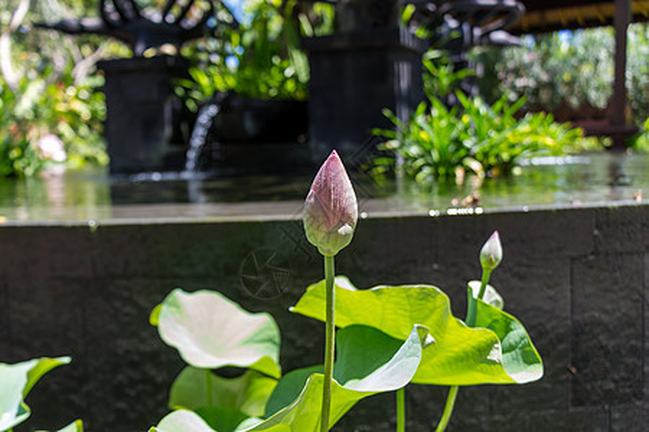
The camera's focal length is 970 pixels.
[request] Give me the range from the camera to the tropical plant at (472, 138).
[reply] Roughly 193.1 inches.
